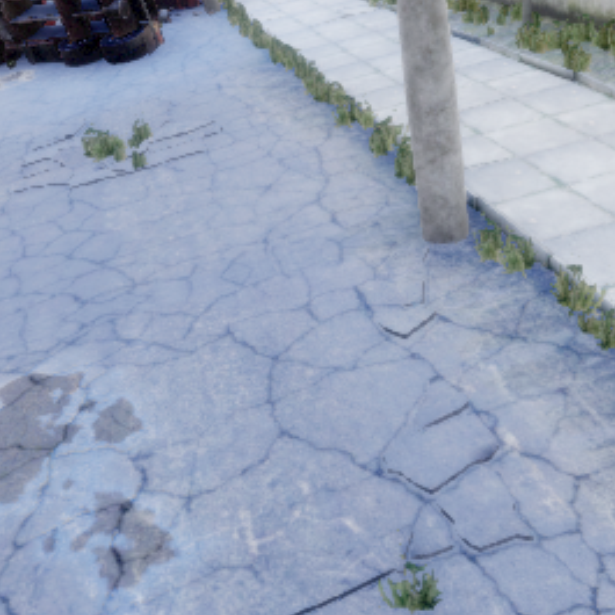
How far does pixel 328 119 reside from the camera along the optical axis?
12.3 m

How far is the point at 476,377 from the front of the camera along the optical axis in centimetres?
659

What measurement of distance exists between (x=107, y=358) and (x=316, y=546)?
10.3ft

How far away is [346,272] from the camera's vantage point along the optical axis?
8.22 meters

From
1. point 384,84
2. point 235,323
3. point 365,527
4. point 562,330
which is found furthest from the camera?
point 384,84

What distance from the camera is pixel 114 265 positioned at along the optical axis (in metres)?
9.15

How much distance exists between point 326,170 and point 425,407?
5.06 metres

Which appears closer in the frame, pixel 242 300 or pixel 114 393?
pixel 114 393

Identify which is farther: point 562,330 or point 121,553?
point 562,330

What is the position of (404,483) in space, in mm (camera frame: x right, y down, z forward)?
(644, 1207, 5757)

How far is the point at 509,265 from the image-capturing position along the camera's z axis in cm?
772

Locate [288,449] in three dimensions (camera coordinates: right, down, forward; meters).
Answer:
(-0.19, 1.07, 6.18)

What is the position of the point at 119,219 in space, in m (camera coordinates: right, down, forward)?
(-2.71, -1.27, 10.29)

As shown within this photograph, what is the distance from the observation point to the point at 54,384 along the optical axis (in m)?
7.29

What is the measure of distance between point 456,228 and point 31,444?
16.0 ft

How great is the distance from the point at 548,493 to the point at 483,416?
809 millimetres

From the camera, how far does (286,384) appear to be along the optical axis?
6827mm

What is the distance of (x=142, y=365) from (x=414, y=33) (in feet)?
13.8

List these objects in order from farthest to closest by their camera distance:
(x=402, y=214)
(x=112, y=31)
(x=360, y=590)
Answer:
(x=112, y=31) > (x=402, y=214) > (x=360, y=590)

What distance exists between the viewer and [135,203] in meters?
10.7

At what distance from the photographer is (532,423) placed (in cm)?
609

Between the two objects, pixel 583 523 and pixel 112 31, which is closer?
pixel 583 523

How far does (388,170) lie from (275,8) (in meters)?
13.0
